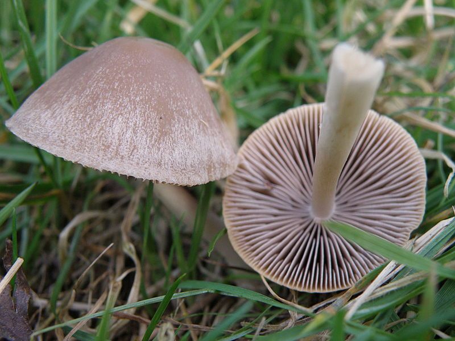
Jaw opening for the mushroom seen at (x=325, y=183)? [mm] 36 millimetres.
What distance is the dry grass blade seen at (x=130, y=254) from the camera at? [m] 0.10 metres.
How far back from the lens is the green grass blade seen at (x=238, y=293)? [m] 0.09 metres.
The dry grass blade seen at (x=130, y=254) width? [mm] 3 millimetres.
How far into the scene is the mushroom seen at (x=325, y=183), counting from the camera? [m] 0.09 metres.
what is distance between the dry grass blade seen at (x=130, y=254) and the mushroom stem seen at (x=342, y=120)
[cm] 5 centimetres.
